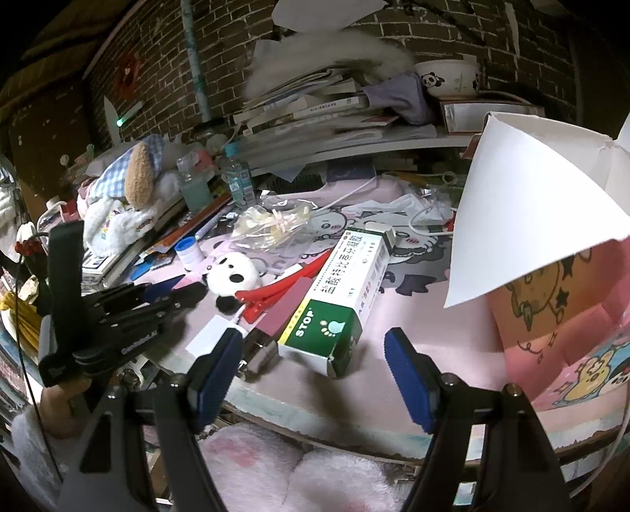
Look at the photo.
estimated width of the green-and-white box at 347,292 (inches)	2
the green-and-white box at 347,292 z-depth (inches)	7
